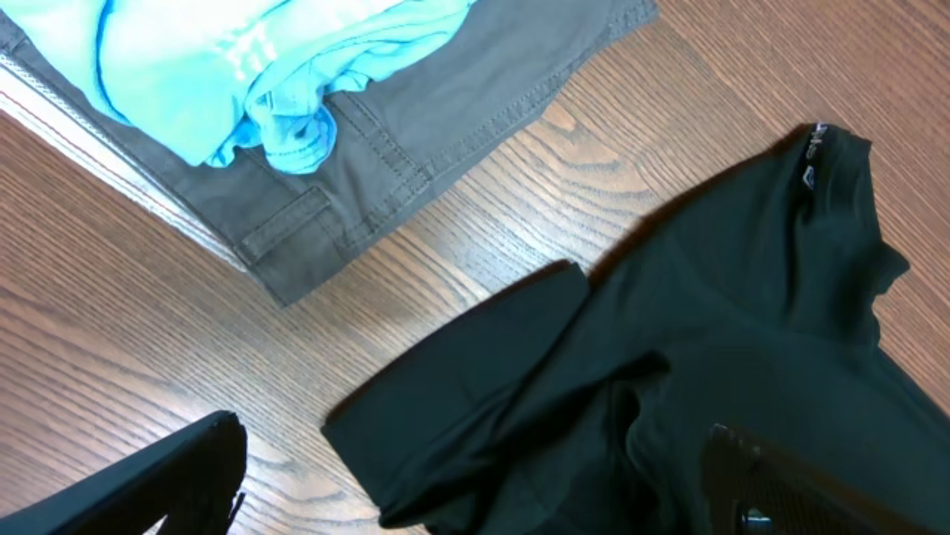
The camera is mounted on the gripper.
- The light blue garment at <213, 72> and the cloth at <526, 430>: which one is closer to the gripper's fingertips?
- The light blue garment.
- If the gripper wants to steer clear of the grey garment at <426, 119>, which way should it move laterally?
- Right.
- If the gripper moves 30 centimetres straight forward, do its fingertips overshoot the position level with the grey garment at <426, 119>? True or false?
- True.
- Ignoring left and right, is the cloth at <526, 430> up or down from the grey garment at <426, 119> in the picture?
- Down.
